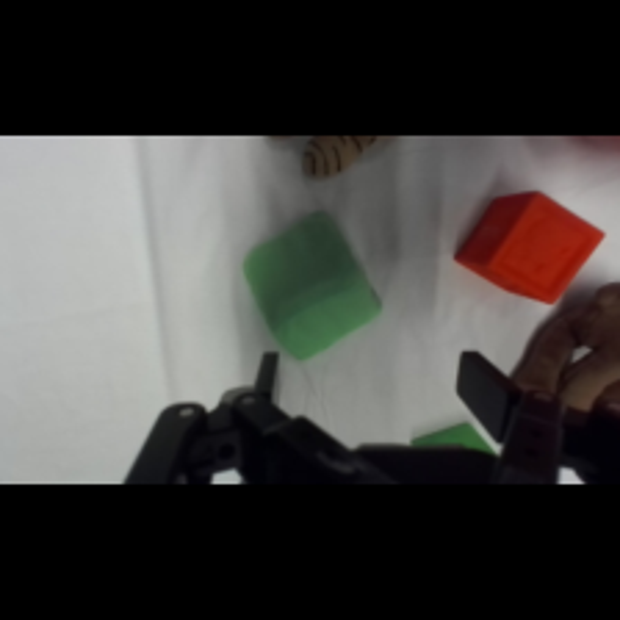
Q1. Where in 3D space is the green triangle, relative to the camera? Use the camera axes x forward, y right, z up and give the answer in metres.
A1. [0.216, 0.001, 0.017]

